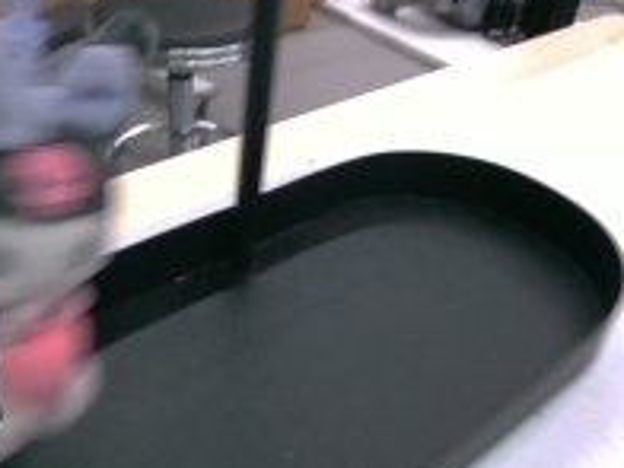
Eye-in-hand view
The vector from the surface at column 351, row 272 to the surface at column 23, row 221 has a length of 20.3 cm.
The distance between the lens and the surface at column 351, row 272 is 35.0 cm.
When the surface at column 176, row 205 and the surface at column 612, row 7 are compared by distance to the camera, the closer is the surface at column 176, row 205.
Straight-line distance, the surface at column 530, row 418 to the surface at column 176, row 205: 23.3 cm.
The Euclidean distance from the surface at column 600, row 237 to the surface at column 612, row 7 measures 288.2 cm.
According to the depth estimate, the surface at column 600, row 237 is 34.5 cm from the camera.
